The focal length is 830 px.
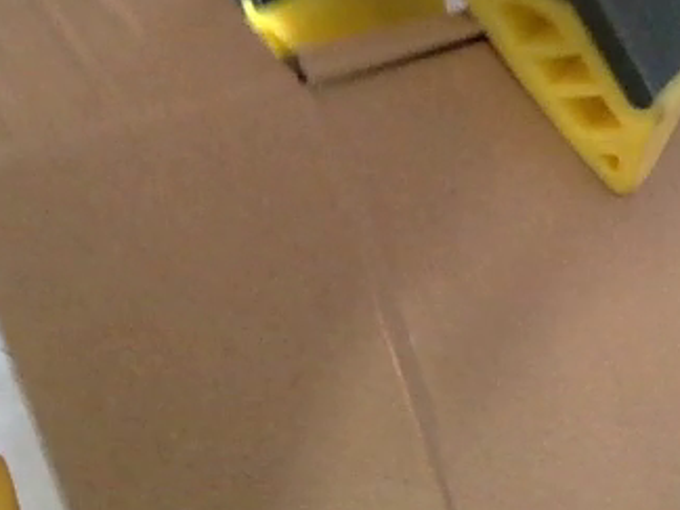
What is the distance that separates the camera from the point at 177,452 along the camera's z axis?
10.8cm

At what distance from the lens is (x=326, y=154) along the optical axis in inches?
4.84

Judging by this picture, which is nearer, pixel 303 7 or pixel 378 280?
pixel 378 280

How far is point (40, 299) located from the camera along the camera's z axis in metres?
0.10

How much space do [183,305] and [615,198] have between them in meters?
0.09

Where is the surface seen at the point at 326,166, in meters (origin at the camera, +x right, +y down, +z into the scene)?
(-0.002, -0.013, 0.123)

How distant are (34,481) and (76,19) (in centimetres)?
16.2

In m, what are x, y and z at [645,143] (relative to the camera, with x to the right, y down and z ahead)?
(0.054, -0.020, 0.141)

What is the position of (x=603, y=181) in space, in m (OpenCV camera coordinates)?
(0.052, -0.015, 0.160)

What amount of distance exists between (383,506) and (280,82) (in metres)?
0.06

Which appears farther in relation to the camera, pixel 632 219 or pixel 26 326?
pixel 632 219

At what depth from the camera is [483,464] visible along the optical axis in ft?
0.44

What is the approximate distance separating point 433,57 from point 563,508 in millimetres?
80

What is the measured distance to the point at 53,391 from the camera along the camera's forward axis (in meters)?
0.10

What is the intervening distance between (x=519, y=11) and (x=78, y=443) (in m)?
0.09

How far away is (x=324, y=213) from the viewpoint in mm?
122

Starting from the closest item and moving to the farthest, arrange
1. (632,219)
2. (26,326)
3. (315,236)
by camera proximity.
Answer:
(26,326) → (315,236) → (632,219)

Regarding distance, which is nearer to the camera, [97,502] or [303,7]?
[97,502]

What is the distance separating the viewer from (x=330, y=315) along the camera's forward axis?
0.12 meters

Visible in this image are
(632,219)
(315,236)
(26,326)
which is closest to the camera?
(26,326)

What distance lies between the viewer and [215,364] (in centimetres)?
11.1

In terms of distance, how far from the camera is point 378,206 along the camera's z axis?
128 mm
